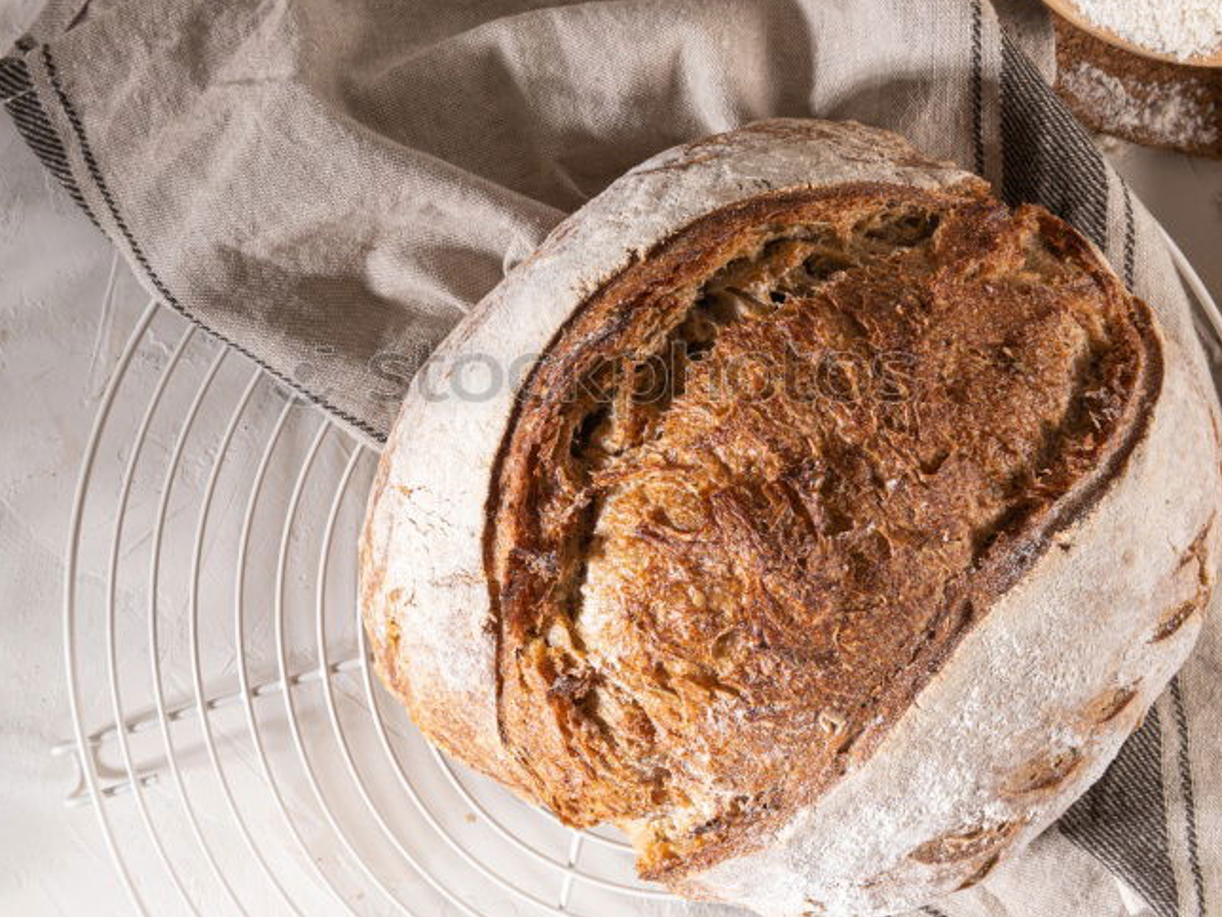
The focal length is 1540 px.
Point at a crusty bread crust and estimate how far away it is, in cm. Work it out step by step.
Pixel: (917, 616)
Endpoints: (363, 578), (1221, 479)
Size in pixels = sqrt((1221 - 363)^2 + (578 - 479)^2) = 864 px
True size: about 18.8 cm
Distance = focal length * true size / size in pixels = 1540 * 18.8 / 864 = 33.5 cm
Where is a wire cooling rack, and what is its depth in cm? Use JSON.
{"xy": [331, 762], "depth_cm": 45.8}
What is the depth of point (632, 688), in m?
0.33
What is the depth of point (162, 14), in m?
0.41
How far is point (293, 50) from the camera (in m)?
0.41
